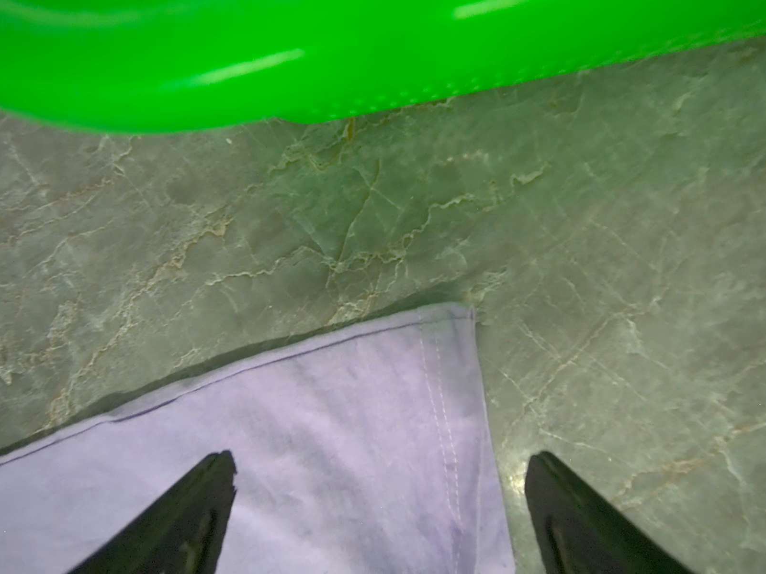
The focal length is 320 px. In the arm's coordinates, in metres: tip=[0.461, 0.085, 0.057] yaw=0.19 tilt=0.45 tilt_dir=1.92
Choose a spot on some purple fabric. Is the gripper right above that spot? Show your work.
Purple fabric: at (349, 421)
Going straight down, the gripper lands at: (390, 410)
Gap right in the image ~ -0.018 m
Gap up in the image ~ -0.005 m
Image right, in the arm's axes = (cos(yaw), sin(yaw)) = (cos(0.19), sin(0.19)) = (0.982, 0.189)
Image up, in the arm's axes = (-sin(yaw), cos(yaw)) = (-0.189, 0.982)
Move = gap right * image right + gap up * image up = -0.018 * (0.982, 0.189) + (-0.005) * (-0.189, 0.982) = (-0.017, -0.008) m
Target = tip + move = (0.461, 0.085) + (-0.017, -0.008) = (0.444, 0.077) m
Distance to move = sqrt((-0.017)**2 + (-0.008)**2) = 0.019 m
Lined up (within 0.02 m)? 0.019 < 0.02, so yes
